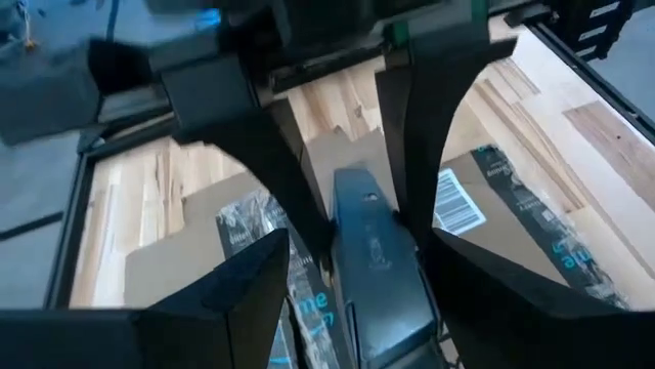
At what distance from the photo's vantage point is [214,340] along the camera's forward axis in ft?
0.171

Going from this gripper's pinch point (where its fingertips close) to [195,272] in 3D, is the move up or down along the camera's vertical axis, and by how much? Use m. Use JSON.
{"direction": "down", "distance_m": 0.053}

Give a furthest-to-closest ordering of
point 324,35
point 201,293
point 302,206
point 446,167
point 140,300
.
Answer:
point 446,167 → point 140,300 → point 302,206 → point 324,35 → point 201,293

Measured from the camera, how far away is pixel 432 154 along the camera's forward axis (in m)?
0.107

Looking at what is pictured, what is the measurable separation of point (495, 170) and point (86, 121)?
0.393 metres

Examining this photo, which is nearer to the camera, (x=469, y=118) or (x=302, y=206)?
(x=302, y=206)

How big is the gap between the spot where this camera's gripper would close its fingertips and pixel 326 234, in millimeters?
14

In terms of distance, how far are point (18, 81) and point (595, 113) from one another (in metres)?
0.503

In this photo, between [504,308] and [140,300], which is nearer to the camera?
[504,308]

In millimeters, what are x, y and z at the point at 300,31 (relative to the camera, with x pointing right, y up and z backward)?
(-7, 39, -83)

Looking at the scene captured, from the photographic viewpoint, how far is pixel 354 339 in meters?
0.079

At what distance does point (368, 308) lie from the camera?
3.36 inches

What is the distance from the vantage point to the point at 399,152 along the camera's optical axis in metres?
0.112

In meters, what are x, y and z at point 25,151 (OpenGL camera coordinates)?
(-2.066, 0.246, -2.224)

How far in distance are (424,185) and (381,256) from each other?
0.096 feet

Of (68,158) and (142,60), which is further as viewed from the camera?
(68,158)

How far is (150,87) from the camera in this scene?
95 mm

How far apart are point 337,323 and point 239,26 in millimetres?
212

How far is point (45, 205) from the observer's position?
1.885 metres

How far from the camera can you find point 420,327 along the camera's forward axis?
0.079 metres

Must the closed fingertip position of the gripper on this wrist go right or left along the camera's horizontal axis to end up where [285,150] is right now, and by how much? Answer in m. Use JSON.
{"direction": "left", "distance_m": 0.024}

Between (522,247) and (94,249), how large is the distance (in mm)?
548

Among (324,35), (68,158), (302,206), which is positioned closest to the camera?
(324,35)

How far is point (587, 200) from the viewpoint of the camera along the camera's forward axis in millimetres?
343

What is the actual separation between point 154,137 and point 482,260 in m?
0.591

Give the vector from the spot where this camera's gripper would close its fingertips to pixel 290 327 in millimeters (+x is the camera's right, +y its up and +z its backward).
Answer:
(-40, -85, -135)

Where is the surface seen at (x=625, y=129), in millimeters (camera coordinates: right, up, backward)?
(335, 65, -371)
